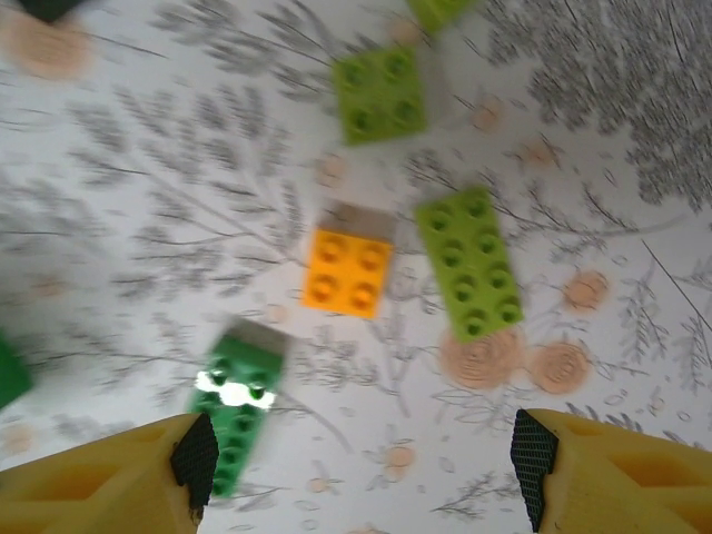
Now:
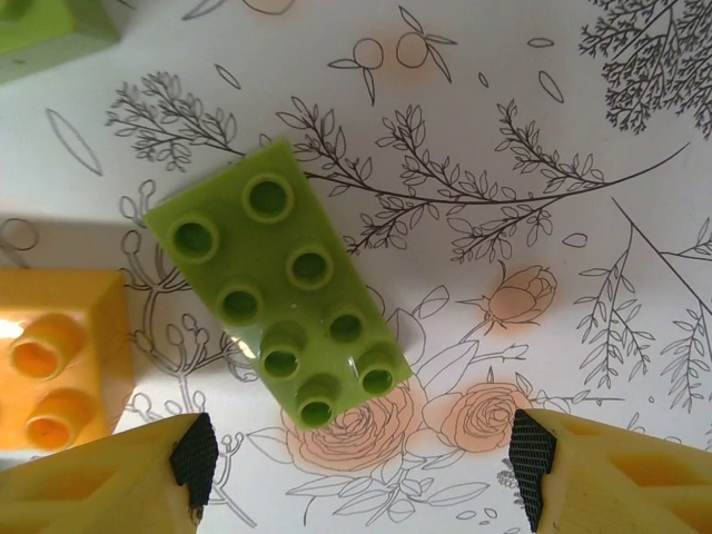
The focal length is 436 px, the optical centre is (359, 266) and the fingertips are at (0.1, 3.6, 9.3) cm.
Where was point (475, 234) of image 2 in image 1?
[564, 248]
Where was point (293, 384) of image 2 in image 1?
[466, 309]
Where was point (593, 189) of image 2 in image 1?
[630, 232]
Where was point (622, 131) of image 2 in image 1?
[647, 204]
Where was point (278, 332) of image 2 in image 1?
[466, 276]
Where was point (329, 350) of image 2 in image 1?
[488, 294]
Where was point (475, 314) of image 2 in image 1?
[559, 295]
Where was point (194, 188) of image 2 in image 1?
[438, 200]
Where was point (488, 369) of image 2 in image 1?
[564, 334]
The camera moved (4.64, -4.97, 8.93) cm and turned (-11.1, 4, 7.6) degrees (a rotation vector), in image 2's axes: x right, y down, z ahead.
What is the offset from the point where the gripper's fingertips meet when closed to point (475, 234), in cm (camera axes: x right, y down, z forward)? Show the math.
Match in image 1: (564, 248)
Lens distortion: small
With the camera's turn undone = (564, 248) rotated by (11.1, -4, -7.6) degrees = (524, 138)
Parallax in y = 138 - 234 = -96 px
Pixels from centre = 138 - 266 = -128 px
Depth = (focal length · move down - pixels from centre · move ahead) / parallax = (436 · (-4.97) - (-128) · 8.93) / (-96) = (-2166.92 - (-1143.04)) / (-96) = -1023.88 / (-96) = 10.7 cm
Right of the camera = (x - centre x) · depth / focal length = (475 - 359) · 10.7 / 436 = 2.8 cm
Down from the camera = (y - centre y) · depth / focal length = (234 - 266) · 10.7 / 436 = -0.8 cm
From the fingertips = (right, down, depth) - fingertips = (2.8, -0.8, 10.7) - (0.1, 3.6, 9.3) = (2.7, -4.4, 1.4) cm
Between the fingers? no
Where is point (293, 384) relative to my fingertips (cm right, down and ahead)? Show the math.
Match in image 1: (466, 309)
Lens distortion: small
With the camera's turn undone = (466, 309) rotated by (11.1, -4, -7.6) degrees = (434, 212)
Parallax in y = 212 - 384 = -172 px
Pixels from centre = 212 - 266 = -54 px
Depth = (focal length · move down - pixels from centre · move ahead) / parallax = (436 · (-4.97) - (-54) · 8.93) / (-172) = (-2166.92 - (-482.22)) / (-172) = -1684.7 / (-172) = 9.8 cm
Right of the camera = (x - centre x) · depth / focal length = (293 - 359) · 9.8 / 436 = -1.5 cm
Down from the camera = (y - centre y) · depth / focal length = (384 - 266) · 9.8 / 436 = 2.7 cm
From the fingertips = (right, down, depth) - fingertips = (-1.5, 2.7, 9.8) - (0.1, 3.6, 9.3) = (-1.6, -0.9, 0.5) cm
Between the fingers? maybe
